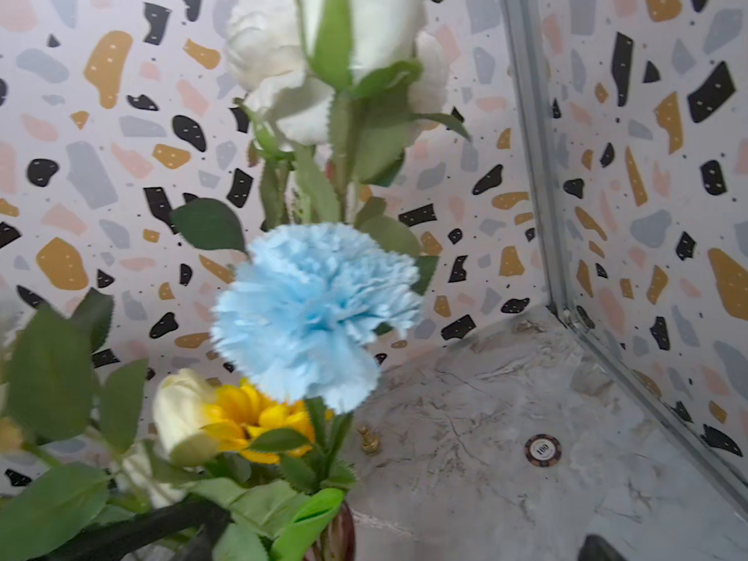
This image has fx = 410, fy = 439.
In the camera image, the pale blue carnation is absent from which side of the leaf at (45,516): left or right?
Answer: Left
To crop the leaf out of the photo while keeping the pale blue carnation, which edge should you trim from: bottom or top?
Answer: Bottom
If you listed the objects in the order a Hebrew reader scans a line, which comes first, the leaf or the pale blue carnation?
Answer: The pale blue carnation
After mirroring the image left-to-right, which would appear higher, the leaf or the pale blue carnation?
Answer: The pale blue carnation
